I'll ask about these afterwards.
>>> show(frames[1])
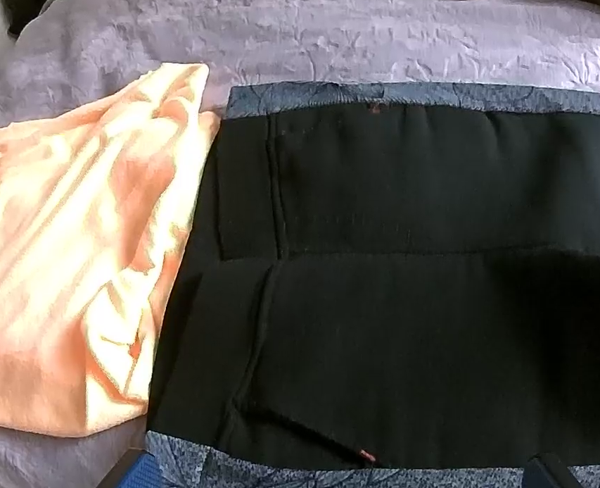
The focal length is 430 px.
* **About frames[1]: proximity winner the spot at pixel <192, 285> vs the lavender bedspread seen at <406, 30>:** The spot at pixel <192, 285>.
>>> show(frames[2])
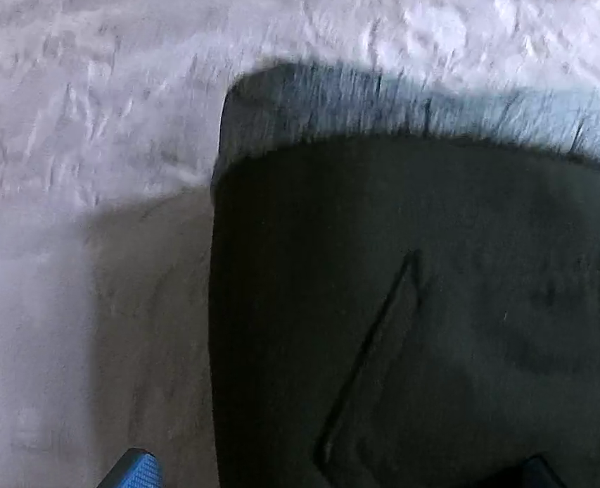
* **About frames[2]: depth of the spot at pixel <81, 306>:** 150 millimeters.
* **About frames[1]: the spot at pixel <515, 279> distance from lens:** 256 millimeters.
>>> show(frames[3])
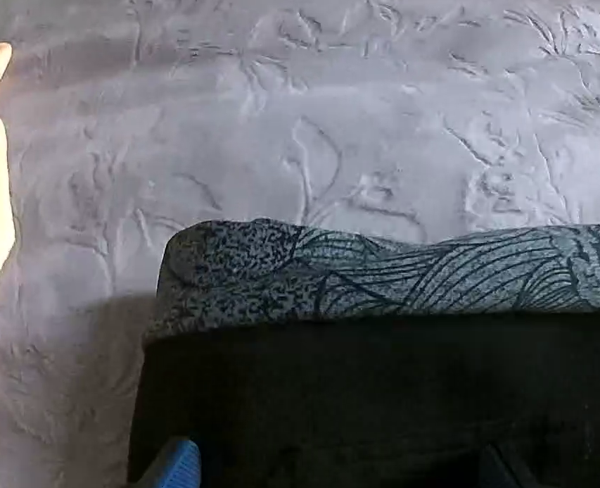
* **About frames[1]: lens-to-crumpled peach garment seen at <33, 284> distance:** 320 millimeters.
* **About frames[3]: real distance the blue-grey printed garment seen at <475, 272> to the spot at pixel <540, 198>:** 105 millimeters.
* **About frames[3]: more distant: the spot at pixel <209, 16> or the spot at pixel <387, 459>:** The spot at pixel <209, 16>.
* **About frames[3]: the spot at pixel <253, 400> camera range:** 112 millimeters.
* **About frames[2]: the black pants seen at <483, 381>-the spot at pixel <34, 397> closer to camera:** The black pants seen at <483, 381>.
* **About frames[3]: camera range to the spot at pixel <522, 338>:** 116 millimeters.
